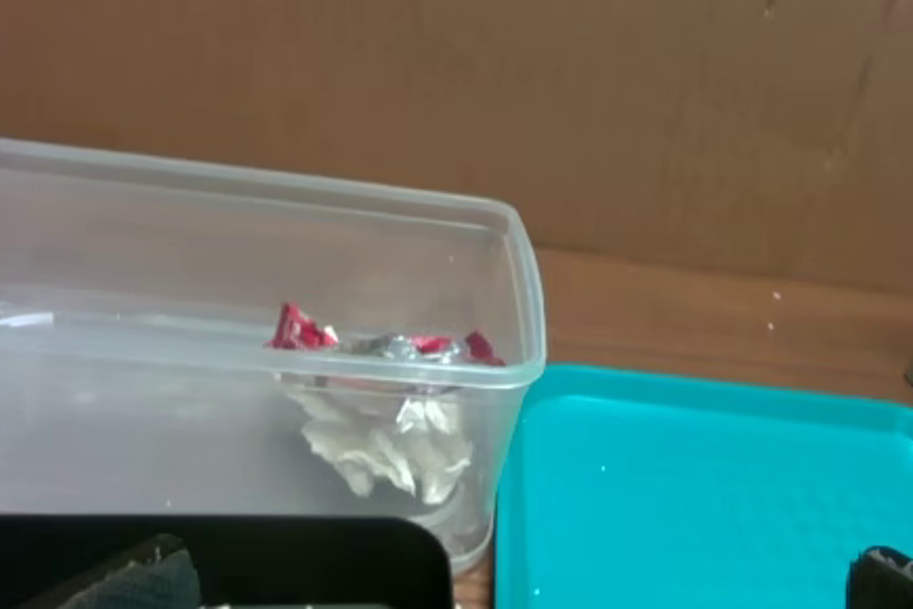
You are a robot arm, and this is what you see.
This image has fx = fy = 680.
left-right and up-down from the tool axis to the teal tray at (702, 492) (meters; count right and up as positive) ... [0.096, -0.166]
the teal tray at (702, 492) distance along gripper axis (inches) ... 8.7
